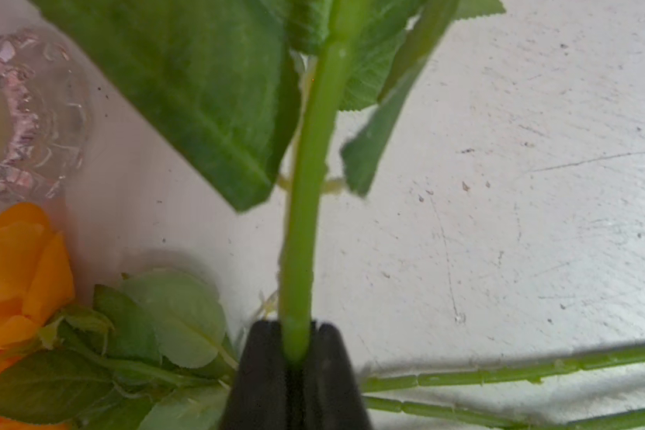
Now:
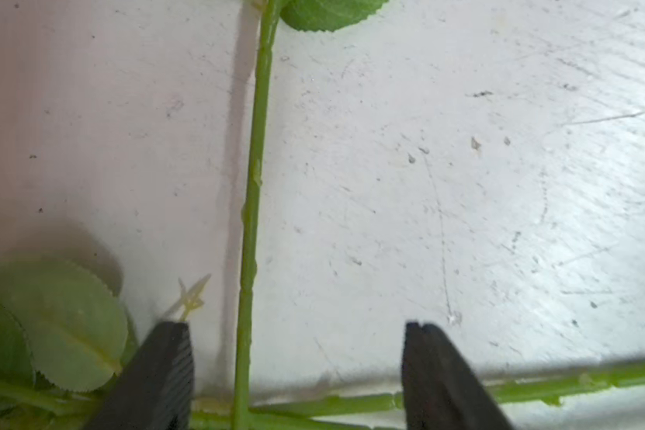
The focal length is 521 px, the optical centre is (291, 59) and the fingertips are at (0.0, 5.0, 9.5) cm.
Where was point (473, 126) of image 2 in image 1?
[462, 174]
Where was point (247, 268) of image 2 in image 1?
[308, 280]
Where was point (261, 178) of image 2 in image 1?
[317, 214]
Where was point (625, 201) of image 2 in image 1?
[578, 227]
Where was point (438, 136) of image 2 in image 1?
[438, 182]
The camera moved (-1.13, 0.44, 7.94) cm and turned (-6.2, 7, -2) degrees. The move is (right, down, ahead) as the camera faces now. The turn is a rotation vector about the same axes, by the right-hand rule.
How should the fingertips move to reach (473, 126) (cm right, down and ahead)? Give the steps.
Same point in image 1: (462, 174)
Lens distortion: small
Without the rotation = (462, 174) rotated by (6.2, -7, 2) degrees = (389, 118)
Disparity in x = 389 - 473 = -84 px
Pixels from centre = 389 - 291 = 98 px
Depth = (focal length * move right - pixels from centre * move ahead) / disparity = (521 * (-1.13) - 98 * 7.94) / (-84) = (-588.73 - 778.12) / (-84) = -1366.85 / (-84) = 16.3 cm
Right of the camera: about 5.7 cm
Down from the camera: about 1.9 cm
From the fingertips = (right, down, depth) - fingertips = (5.7, 1.9, 16.3) - (0.0, 5.0, 9.5) = (5.7, -3.1, 6.8) cm
Between the fingers? no
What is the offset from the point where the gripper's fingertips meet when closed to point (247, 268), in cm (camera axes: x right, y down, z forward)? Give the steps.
Same point in image 1: (308, 280)
Lens distortion: small, but non-square pixels can throw off triangulation
Estimated depth: about 17.3 cm
Right of the camera: about -1.4 cm
Down from the camera: about 6.5 cm
From the fingertips = (right, down, depth) - fingertips = (-1.4, 6.5, 17.3) - (0.0, 5.0, 9.5) = (-1.4, 1.5, 7.8) cm
Between the fingers? no
